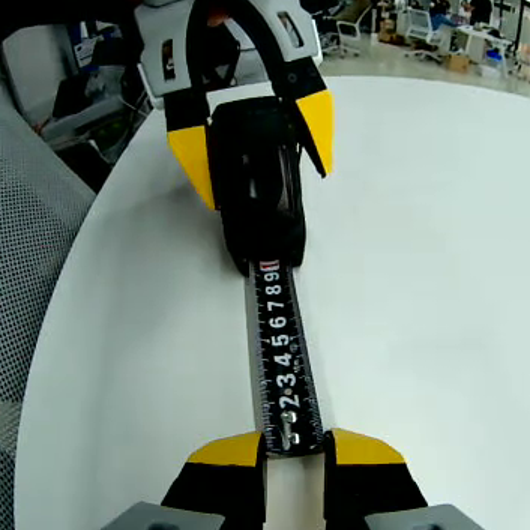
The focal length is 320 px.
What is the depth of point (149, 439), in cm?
12.5
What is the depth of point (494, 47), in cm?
280.6
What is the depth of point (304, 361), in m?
0.137
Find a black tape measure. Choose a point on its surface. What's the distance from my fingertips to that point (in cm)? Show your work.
Where the fingertips would meet: at (305, 420), depth ≈ 12.5 cm
Black tape measure: at (290, 422), depth ≈ 11.9 cm
Ahead = object depth − fingertip depth = 11.9 − 12.5 = -0.6 cm
Right of the fingertips ≈ -0.6 cm
Down from the fingertips ≈ -0.3 cm
Total distance = √(ahead² + right² + down²) = √((-0.6)² + (-0.6)² + (-0.3)²) = 0.9 cm
